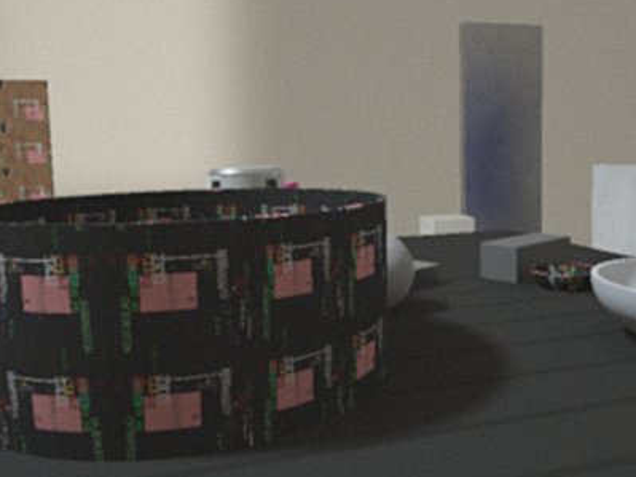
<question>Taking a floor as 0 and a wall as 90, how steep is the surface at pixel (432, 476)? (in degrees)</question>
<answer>0</answer>
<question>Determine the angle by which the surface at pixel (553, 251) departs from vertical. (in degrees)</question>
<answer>0</answer>
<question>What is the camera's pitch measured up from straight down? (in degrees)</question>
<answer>82</answer>
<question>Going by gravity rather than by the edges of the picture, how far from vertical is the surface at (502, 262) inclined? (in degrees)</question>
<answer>0</answer>
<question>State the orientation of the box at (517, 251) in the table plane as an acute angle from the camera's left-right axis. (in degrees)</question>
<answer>38</answer>
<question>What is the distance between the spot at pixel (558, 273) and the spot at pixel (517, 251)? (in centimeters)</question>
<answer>5.2</answer>
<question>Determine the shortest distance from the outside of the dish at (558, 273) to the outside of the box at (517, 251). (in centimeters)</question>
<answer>0.8</answer>
